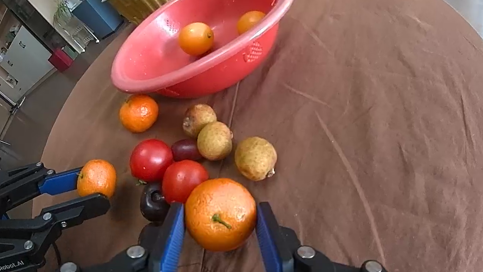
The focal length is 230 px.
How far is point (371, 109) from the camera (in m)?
0.137
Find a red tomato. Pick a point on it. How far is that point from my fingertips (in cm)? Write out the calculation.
Where the fingertips would meet: pixel (221, 214), depth ~ 12.9 cm
Red tomato: pixel (184, 175), depth ~ 14.4 cm
Ahead = object depth - fingertip depth = 14.4 - 12.9 = 1.5 cm
Right of the fingertips ~ -2.4 cm
Down from the fingertips ~ -2.1 cm
Total distance = sqrt(ahead**2 + right**2 + down**2) = sqrt(1.5**2 + (-2.4)**2 + (-2.1)**2) = 3.5 cm
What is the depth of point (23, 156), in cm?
185.4
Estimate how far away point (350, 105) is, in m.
0.147
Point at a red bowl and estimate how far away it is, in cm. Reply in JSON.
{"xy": [150, 62], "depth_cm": 24.7}
